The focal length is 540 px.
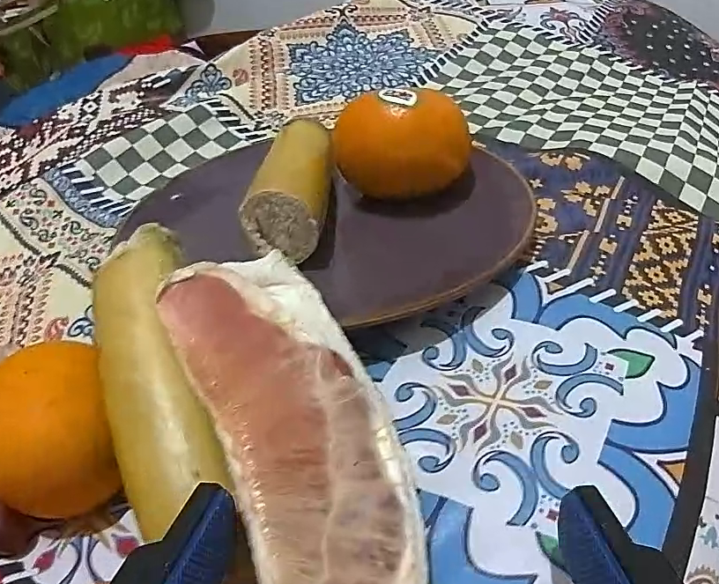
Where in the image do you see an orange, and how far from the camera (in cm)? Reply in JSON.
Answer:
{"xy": [403, 143], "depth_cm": 23.8}

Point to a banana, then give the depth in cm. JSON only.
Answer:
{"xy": [155, 394], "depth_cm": 13.4}

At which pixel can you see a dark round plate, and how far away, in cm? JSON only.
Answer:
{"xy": [411, 244], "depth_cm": 23.2}

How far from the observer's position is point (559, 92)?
36.8 cm

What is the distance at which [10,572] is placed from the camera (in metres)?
0.14

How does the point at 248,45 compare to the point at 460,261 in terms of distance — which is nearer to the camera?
the point at 460,261

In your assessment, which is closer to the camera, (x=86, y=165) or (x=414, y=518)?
(x=414, y=518)

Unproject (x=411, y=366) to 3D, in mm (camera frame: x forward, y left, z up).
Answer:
(180, -17, -25)

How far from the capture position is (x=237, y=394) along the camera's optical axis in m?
0.13

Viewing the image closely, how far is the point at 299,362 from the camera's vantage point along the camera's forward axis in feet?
0.47

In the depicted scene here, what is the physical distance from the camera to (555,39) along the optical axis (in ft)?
1.39

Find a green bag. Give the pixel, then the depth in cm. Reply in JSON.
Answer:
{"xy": [93, 15], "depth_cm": 125.8}

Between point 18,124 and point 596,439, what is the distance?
3.398 ft

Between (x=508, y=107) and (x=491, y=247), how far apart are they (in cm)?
18.8

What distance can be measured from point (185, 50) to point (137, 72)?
100mm

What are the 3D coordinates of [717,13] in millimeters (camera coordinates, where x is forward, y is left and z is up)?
(979, -832, 707)

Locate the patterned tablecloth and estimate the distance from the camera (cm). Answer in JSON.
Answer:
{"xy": [587, 394], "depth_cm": 16.2}

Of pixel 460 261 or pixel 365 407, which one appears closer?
pixel 365 407

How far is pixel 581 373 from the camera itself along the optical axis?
0.551 ft

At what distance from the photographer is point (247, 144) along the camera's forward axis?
0.35 metres

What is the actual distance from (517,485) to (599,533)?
0.06m

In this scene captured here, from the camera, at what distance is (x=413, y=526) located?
127 millimetres
